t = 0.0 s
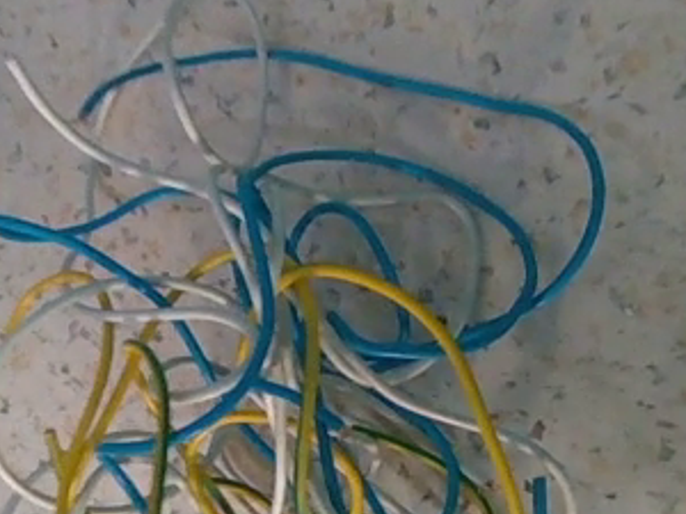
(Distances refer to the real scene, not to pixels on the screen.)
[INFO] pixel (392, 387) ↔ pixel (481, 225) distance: 3.2 cm
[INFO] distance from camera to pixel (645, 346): 14.7 cm
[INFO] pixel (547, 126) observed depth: 15.6 cm
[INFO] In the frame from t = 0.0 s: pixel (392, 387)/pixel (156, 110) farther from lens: Pixel (156, 110)
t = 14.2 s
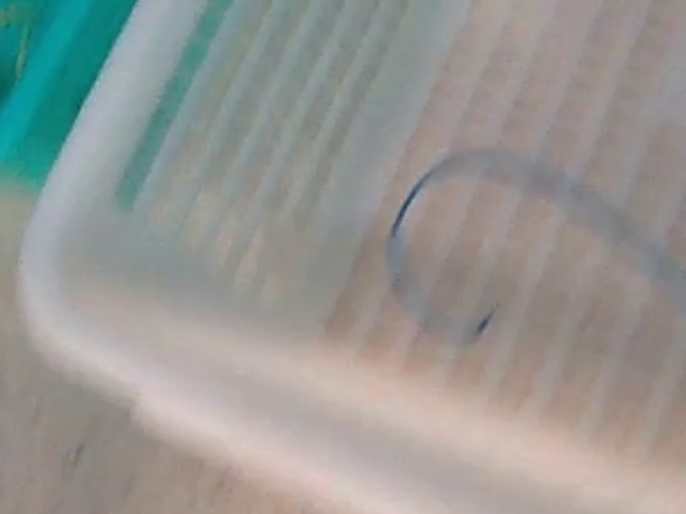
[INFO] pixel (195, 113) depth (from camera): 27.1 cm
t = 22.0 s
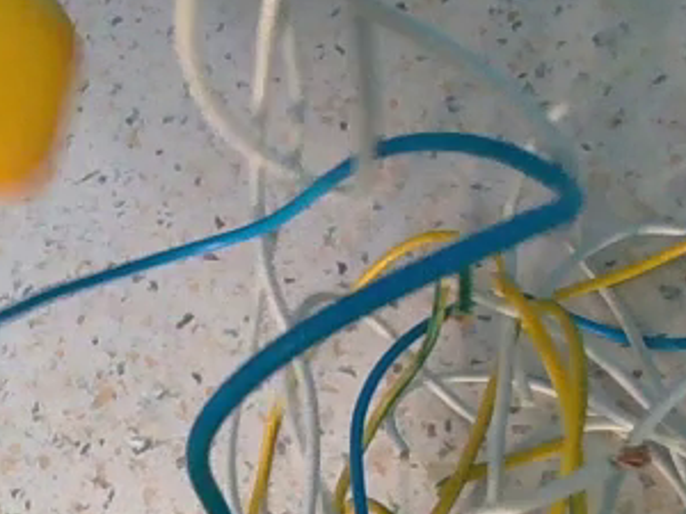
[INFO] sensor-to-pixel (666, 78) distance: 16.0 cm
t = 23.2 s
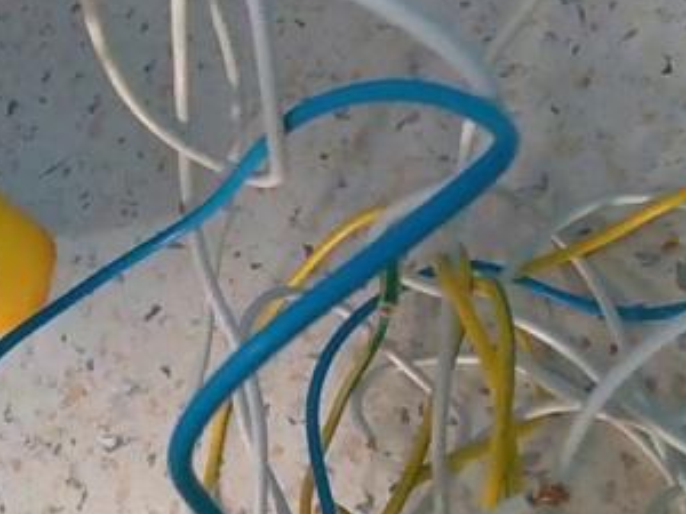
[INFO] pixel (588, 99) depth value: 15.1 cm
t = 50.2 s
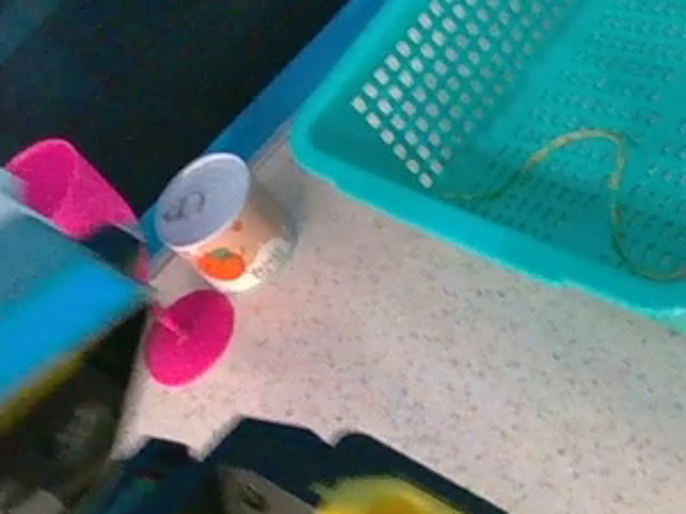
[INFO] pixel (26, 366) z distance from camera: 10.0 cm
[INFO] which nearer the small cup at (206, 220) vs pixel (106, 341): Pixel (106, 341)
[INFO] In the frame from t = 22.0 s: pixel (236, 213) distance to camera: 18.7 cm
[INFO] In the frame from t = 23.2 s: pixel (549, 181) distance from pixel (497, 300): 2.6 cm
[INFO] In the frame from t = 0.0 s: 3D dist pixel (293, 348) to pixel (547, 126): 5.7 cm
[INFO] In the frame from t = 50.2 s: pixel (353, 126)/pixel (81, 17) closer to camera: Pixel (353, 126)
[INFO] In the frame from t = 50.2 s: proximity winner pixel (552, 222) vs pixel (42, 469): Pixel (42, 469)
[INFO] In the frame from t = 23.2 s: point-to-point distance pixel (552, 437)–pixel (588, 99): 5.5 cm
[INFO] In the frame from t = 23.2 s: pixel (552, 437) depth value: 13.8 cm
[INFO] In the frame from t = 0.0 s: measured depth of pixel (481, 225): 15.9 cm
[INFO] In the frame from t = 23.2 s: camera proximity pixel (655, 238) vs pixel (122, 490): Pixel (655, 238)
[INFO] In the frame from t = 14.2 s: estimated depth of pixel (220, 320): 26.9 cm
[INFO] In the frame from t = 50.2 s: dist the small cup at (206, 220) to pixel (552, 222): 21.0 cm
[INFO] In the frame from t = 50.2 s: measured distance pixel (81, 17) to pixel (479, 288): 34.3 cm
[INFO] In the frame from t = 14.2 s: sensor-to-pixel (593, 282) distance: 28.6 cm
